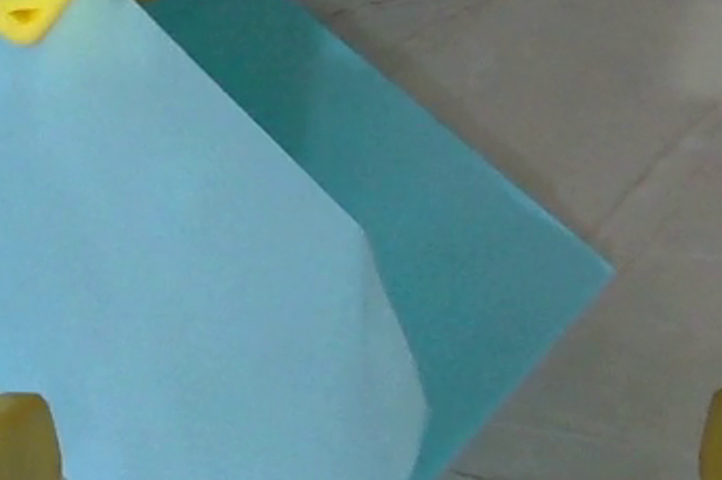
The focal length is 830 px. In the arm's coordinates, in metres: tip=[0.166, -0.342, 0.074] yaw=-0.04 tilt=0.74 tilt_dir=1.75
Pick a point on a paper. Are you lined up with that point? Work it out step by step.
Paper: at (137, 202)
Spot straight below the gripper: (436, 406)
Gap right in the image ≈ -0.039 m
Gap up in the image ≈ 0.031 m
Image right, in the arm's axes = (cos(yaw), sin(yaw)) = (cos(-0.04), sin(-0.04)) = (0.999, -0.040)
Image up, in the arm's axes = (-sin(yaw), cos(yaw)) = (0.040, 0.999)
Move = gap right × image right + gap up × image up = -0.039 × (0.999, -0.040) + 0.031 × (0.040, 0.999) = (-0.038, 0.033) m
New position = tip + move = (0.166, -0.342) + (-0.038, 0.033) = (0.128, -0.309) m
Length of the move = √((-0.038)² + 0.033²) = 0.050 m
Lined up (within 0.02 m)? 0.050 ≥ 0.02, so no
